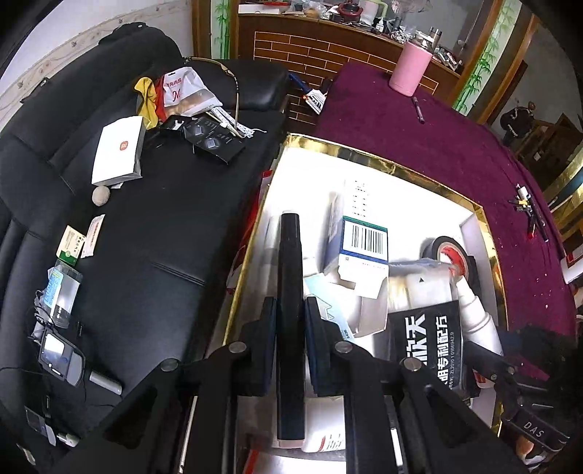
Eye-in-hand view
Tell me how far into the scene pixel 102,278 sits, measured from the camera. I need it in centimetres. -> 44.6 centimetres.
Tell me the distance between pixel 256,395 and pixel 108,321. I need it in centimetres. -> 58.3 centimetres.
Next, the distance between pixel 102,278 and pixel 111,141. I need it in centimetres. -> 43.9 centimetres.
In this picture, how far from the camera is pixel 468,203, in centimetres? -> 18.3 centimetres.
